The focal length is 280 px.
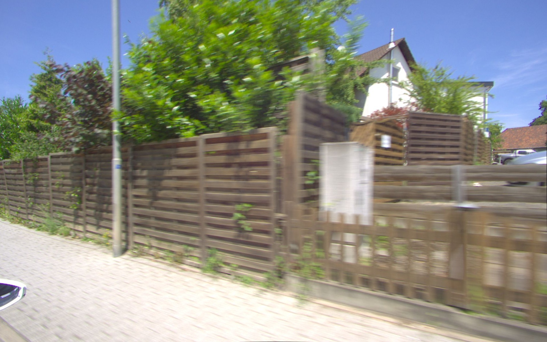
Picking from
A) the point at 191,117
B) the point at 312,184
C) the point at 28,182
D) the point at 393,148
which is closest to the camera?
the point at 312,184

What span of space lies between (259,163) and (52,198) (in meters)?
6.38

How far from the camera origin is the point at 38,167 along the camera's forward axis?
288 inches

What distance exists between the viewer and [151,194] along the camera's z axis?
4547mm

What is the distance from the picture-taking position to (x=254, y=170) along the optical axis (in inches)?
134

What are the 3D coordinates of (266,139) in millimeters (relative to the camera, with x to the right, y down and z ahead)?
(-90, -423, 3333)

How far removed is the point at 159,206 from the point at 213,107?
5.70 ft

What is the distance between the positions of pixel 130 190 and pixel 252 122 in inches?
111

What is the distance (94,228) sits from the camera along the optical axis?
5649mm

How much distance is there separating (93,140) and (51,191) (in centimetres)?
303

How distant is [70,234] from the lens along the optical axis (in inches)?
249

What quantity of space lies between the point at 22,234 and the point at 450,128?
10.8 metres

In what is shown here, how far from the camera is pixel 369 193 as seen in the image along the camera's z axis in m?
3.59

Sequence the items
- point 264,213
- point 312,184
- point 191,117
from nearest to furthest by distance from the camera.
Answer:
point 264,213
point 312,184
point 191,117

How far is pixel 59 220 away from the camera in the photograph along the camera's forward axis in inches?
253

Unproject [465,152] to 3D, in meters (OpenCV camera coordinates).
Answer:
(5.27, -0.62, 7.70)

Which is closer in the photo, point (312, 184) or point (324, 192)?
point (312, 184)

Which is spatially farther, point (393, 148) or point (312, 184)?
point (393, 148)

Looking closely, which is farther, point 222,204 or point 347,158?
point 222,204

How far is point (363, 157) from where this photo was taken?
10.6 feet

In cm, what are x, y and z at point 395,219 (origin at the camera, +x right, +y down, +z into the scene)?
(194, 66, 444)

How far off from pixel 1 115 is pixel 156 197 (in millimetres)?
13614

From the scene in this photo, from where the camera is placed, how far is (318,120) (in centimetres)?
372
